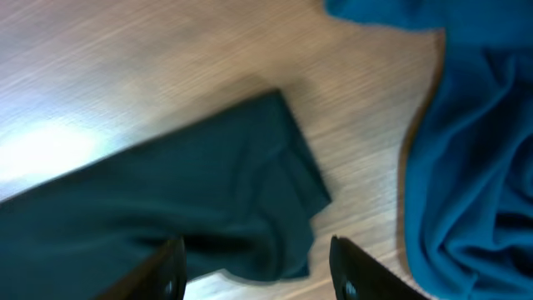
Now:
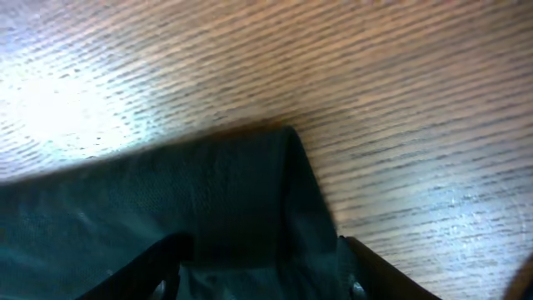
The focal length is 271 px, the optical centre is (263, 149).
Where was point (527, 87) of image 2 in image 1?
[378, 58]
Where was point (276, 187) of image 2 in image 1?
[277, 121]
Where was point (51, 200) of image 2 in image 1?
[158, 152]
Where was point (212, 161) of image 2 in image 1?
[244, 114]
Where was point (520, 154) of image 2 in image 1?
[384, 88]
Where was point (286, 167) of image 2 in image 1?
[280, 111]
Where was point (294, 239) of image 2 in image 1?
[290, 149]
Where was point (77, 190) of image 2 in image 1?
[173, 143]
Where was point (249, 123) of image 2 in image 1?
[259, 93]
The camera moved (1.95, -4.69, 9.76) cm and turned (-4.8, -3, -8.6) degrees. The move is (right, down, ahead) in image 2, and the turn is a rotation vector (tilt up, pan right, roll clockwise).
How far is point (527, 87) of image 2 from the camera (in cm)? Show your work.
In image 1: (378, 58)
Lens distortion: small
With the camera's turn undone = (378, 58) rotated by (4.8, 3, 8.6) degrees = (414, 50)
Shift in x = 414 - 527 = -113 px
Pixels from centre = 414 - 263 = 151 px
Depth = (focal length · move right - pixels from centre · move ahead) / shift = (271 · 1.95 - 151 · 9.76) / (-113) = (528.45 - 1473.76) / (-113) = -945.31 / (-113) = 8.4 cm
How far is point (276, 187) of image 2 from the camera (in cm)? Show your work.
In image 1: (277, 121)
Lens distortion: small
With the camera's turn undone = (277, 121) rotated by (4.8, 3, 8.6) degrees = (297, 101)
Shift in y = 101 - 187 = -86 px
Pixels from centre = 101 - 149 = -48 px
Depth = (focal length · move down - pixels from centre · move ahead) / shift = (271 · (-4.69) - (-48) · 9.76) / (-86) = (-1270.99 - (-468.48)) / (-86) = -802.51 / (-86) = 9.3 cm
